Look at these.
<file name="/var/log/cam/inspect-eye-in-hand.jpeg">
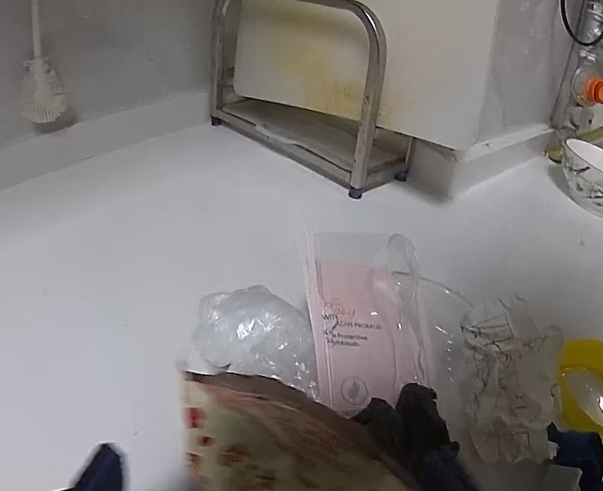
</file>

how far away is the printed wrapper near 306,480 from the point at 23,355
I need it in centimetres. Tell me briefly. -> About 20 centimetres apart.
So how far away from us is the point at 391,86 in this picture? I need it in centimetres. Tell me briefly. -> I'd say 35 centimetres.
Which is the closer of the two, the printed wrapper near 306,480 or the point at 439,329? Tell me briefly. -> The printed wrapper near 306,480 is closer to the camera.
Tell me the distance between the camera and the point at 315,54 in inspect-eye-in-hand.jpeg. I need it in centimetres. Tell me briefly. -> Estimated at 39 centimetres.
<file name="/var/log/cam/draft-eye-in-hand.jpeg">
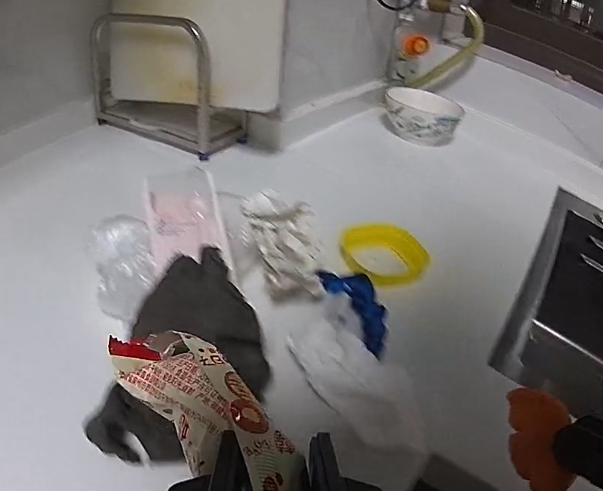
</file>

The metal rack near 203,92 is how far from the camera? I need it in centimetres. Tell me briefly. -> It's about 49 centimetres away.
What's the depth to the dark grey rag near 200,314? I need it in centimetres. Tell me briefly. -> Approximately 26 centimetres.
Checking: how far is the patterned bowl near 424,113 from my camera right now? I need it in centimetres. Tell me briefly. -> Maybe 60 centimetres.
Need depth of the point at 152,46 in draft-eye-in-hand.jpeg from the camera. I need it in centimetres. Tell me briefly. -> About 51 centimetres from the camera.
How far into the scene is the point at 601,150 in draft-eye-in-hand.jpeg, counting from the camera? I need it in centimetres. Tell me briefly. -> About 62 centimetres.
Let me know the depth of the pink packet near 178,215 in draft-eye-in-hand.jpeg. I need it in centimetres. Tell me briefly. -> About 34 centimetres.
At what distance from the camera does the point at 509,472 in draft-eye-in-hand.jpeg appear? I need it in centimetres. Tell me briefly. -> Close to 25 centimetres.
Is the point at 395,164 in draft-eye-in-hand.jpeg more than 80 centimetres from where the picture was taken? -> no
